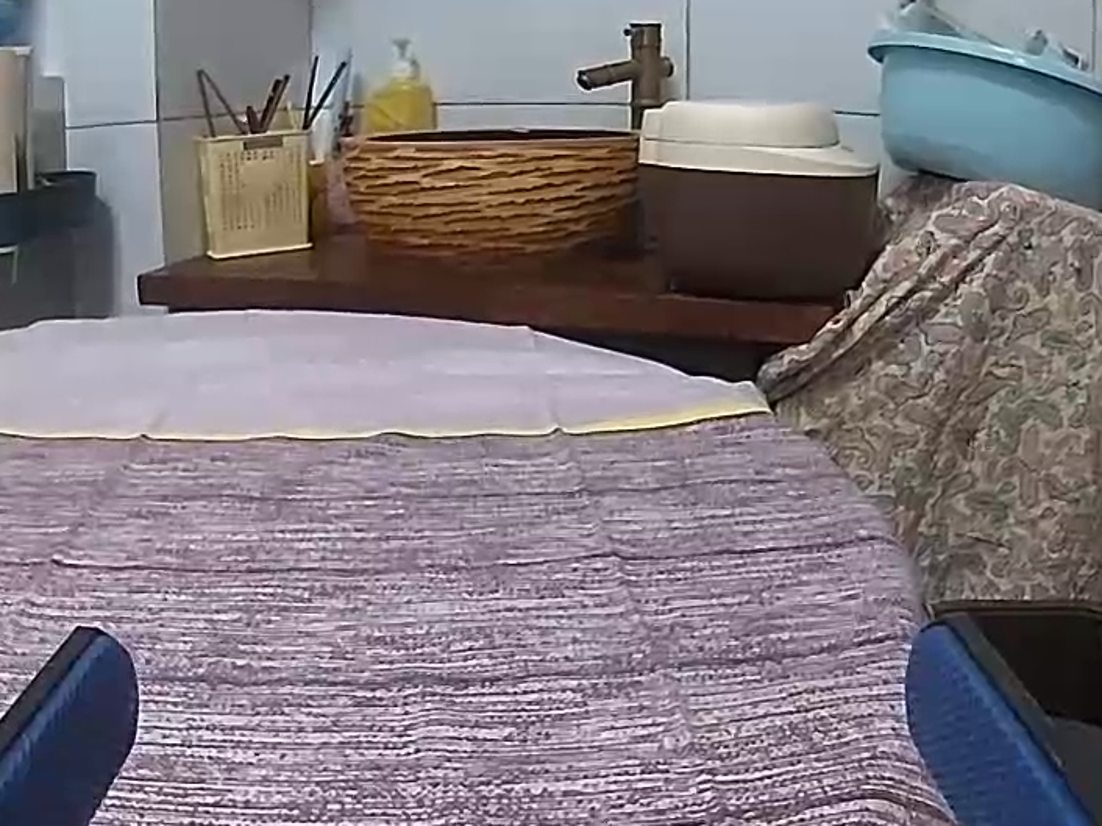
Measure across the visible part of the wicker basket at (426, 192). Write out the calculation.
Actual size ≈ 13.1 cm
Opposite edges: (489, 131), (491, 254)
Size in pixels = √((491 − 489)² + (254 − 131)²) = 123 px
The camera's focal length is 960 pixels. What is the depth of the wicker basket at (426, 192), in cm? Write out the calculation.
Distance = focal length × actual size ÷ size in pixels = 960 × 13.1 ÷ 123 = 102.2 cm
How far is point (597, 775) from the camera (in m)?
0.276
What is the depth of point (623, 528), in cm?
44.7
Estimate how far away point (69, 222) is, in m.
1.064
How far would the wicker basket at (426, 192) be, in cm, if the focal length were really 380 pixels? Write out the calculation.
Distance = focal length × actual size ÷ size in pixels = 380 × 13.1 ÷ 123 = 40.5 cm
